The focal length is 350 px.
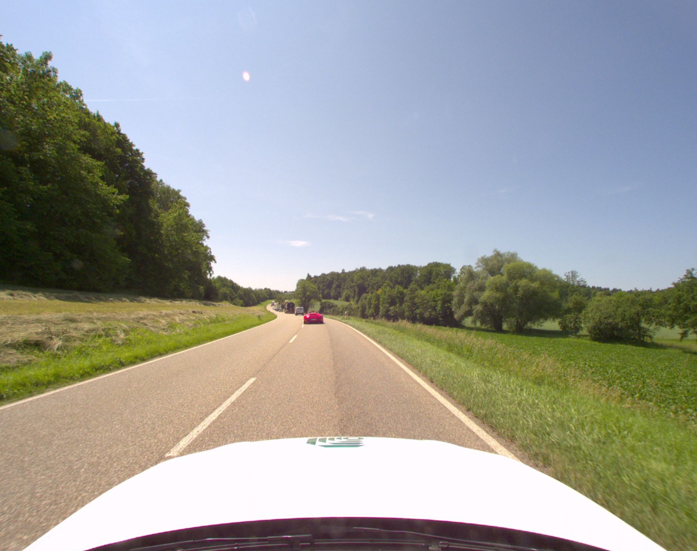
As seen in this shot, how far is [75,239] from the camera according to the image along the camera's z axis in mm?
27266

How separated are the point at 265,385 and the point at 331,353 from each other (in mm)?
4874

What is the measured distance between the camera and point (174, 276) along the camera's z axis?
47250 mm

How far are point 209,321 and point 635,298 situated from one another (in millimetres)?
82266

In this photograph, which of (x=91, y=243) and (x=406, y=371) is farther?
(x=91, y=243)

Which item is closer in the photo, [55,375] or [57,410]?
[57,410]

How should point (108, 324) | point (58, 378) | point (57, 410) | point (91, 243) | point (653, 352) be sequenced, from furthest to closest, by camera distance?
point (653, 352) → point (91, 243) → point (108, 324) → point (58, 378) → point (57, 410)

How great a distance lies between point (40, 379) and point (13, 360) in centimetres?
263

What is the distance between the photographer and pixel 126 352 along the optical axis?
1076cm

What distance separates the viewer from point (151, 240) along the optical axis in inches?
1744

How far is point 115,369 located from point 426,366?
814cm

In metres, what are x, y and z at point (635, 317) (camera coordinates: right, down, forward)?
(56.26, 8.50, 72.23)

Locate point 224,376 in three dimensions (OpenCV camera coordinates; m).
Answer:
(-2.83, 2.25, 7.58)

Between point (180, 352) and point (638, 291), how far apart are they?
89.5 m

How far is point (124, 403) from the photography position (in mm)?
5306

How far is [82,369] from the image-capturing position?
7.94 meters

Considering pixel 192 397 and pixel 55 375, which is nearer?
pixel 192 397

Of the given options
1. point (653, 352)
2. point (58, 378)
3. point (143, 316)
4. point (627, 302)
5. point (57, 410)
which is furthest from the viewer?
point (627, 302)

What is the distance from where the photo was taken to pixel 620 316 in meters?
76.9

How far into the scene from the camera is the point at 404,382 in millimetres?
6901

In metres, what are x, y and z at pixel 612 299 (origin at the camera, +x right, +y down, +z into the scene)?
(57.80, 5.51, 80.76)

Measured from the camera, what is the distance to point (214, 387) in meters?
6.45

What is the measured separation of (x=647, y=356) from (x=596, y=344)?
2097cm
